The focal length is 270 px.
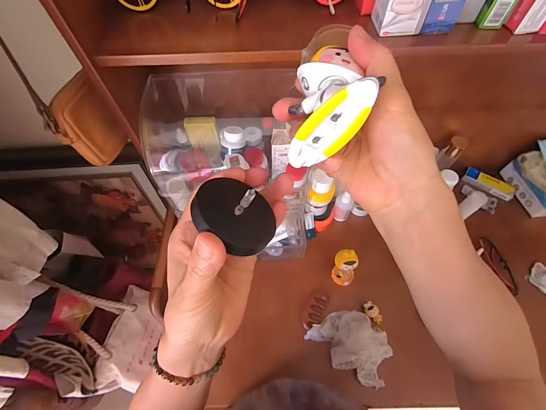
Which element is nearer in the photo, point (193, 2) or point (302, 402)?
point (302, 402)

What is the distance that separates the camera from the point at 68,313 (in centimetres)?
58.3

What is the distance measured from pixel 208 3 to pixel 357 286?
0.627 meters

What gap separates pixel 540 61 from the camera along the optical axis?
0.495 meters

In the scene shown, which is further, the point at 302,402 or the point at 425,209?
the point at 302,402

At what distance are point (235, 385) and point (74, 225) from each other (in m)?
0.715

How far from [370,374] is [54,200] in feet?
3.180

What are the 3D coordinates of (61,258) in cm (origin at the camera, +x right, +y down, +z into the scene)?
(-59.1, 15.0, 76.1)

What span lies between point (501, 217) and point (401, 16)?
657mm

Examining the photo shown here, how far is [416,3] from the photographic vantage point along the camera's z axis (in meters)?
0.335

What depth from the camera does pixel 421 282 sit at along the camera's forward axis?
22.6 cm

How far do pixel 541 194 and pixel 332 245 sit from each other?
20.81 inches

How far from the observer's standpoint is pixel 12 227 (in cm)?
37.9

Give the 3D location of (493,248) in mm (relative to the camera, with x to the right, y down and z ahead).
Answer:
(544, 107, 681)

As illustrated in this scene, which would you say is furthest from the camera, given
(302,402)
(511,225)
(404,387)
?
(511,225)

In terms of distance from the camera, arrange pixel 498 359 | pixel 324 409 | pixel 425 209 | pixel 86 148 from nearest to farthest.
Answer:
pixel 425 209, pixel 498 359, pixel 324 409, pixel 86 148

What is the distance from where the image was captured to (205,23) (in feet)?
1.388

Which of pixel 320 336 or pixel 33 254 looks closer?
pixel 33 254

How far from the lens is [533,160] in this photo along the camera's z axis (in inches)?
27.35

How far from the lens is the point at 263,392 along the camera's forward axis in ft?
1.307

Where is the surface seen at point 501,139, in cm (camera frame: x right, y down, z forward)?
(60.6, -17.3, 72.9)

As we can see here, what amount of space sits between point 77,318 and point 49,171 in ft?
1.421

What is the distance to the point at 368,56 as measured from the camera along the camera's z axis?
173 millimetres
